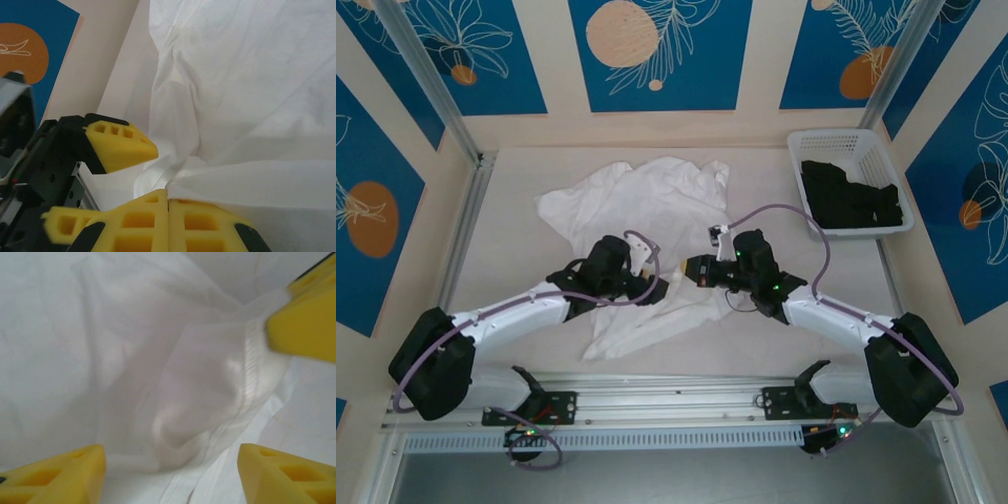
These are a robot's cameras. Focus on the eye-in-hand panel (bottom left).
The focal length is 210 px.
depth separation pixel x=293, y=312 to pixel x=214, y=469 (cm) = 12
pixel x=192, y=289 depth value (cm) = 28
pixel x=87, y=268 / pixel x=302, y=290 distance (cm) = 24
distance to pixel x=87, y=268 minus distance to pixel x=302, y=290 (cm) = 15
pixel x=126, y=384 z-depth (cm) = 21
